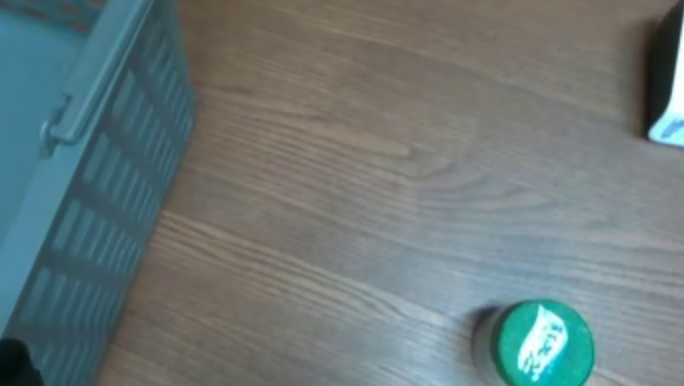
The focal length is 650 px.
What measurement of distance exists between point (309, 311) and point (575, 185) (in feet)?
0.815

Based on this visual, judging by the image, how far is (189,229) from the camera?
21.24 inches

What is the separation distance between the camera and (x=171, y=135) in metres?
0.470

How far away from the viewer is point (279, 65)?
57.6 centimetres

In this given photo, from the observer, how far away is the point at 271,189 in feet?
1.797

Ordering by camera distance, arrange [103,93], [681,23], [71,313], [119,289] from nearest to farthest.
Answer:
1. [103,93]
2. [71,313]
3. [119,289]
4. [681,23]

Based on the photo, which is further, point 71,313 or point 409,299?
point 409,299

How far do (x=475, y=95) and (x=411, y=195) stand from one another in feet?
0.359

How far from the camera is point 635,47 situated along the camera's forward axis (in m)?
0.584

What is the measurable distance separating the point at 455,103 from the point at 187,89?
0.764 feet

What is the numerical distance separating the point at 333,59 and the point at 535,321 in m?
0.284

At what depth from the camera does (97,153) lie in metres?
0.331

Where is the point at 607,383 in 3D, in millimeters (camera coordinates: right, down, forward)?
(209, 149, 511)

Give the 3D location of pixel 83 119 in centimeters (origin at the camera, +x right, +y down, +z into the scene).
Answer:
(-10.6, -3.1, 26.8)

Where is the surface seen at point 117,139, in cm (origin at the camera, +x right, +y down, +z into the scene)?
(-12.2, -3.0, 35.6)

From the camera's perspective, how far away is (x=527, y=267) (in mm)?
534

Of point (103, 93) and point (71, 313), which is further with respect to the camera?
point (71, 313)

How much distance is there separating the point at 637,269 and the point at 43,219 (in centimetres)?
45.6

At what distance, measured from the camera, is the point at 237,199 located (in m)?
0.546

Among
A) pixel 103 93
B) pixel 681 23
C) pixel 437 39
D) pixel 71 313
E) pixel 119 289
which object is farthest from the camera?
pixel 437 39

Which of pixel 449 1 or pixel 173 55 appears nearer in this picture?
pixel 173 55

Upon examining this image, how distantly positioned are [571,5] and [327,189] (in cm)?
29.0

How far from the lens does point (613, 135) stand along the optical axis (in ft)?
1.843
